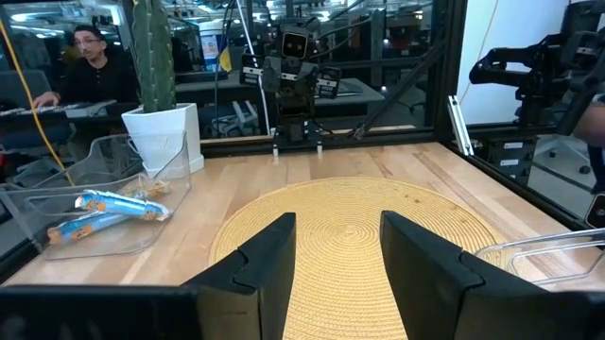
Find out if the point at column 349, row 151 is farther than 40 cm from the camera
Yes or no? yes
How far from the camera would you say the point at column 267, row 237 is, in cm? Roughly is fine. 8 cm
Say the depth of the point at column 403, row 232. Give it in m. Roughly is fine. 0.09 m
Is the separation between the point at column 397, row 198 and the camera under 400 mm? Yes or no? no
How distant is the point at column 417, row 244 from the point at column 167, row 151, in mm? 664 mm
